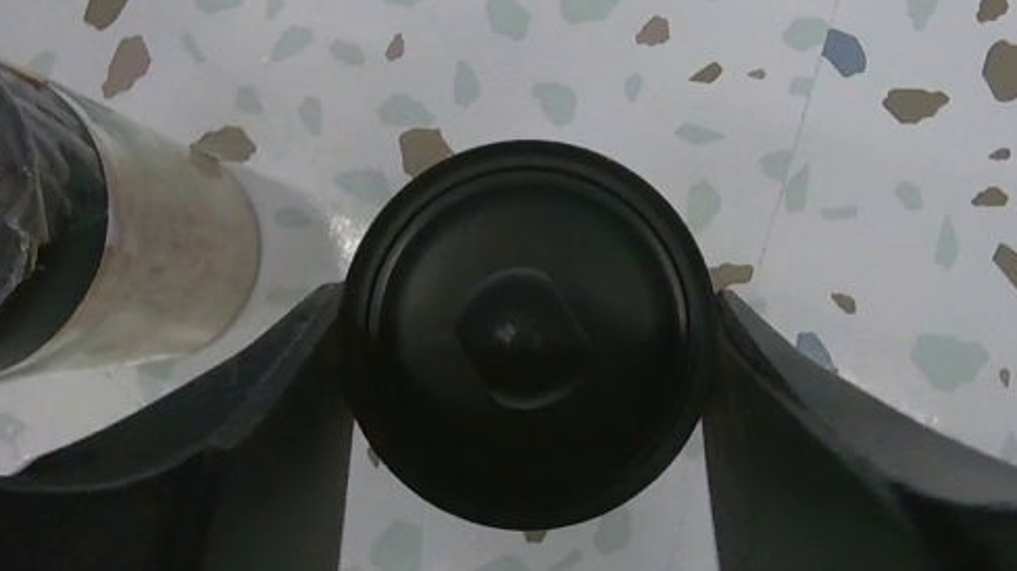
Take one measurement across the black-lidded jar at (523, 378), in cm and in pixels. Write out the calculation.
Real size ≈ 6.3 cm
Opposite edges: (512, 528), (541, 141)
Size in the image = √((541 − 512)² + (528 − 141)²) = 388 px
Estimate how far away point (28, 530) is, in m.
0.035
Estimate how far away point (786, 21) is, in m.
0.250
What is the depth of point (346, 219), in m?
0.242
